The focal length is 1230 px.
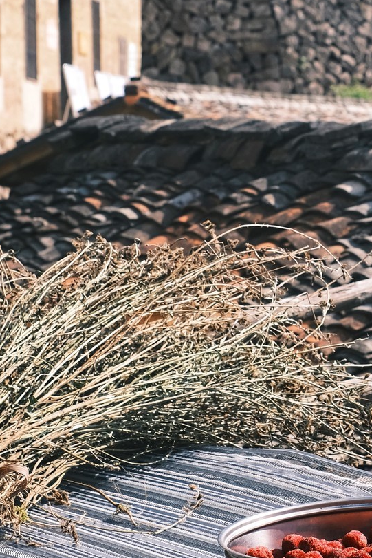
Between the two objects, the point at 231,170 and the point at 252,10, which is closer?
the point at 231,170

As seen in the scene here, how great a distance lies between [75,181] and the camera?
851 centimetres

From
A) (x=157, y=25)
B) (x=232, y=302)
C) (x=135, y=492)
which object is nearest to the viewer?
(x=135, y=492)

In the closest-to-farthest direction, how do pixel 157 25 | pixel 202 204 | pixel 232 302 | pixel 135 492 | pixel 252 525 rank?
pixel 252 525 → pixel 135 492 → pixel 232 302 → pixel 202 204 → pixel 157 25

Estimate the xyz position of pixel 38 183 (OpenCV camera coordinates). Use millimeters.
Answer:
(-1048, -678, 8827)

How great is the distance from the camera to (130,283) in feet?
12.5

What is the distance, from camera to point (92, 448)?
10.3 ft

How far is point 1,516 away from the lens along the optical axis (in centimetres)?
283

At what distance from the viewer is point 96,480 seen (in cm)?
328

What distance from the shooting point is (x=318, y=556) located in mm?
2397

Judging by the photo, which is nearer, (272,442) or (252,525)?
(252,525)

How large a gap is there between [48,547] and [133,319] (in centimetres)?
94

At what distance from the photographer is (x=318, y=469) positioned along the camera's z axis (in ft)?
10.7

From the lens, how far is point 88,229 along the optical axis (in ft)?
24.8

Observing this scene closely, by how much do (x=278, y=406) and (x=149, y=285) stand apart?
24.4 inches

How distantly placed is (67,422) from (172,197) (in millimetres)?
4494

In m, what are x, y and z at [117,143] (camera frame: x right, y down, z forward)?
(-0.48, -0.95, 8.68)

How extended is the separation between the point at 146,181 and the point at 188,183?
15.3 inches

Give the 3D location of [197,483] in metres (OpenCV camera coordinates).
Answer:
(0.03, 0.53, 3.19)

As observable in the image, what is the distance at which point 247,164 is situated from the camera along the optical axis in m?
7.63

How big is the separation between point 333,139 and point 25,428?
461 centimetres

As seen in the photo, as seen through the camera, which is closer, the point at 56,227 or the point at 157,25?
the point at 56,227

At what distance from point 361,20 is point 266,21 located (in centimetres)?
248
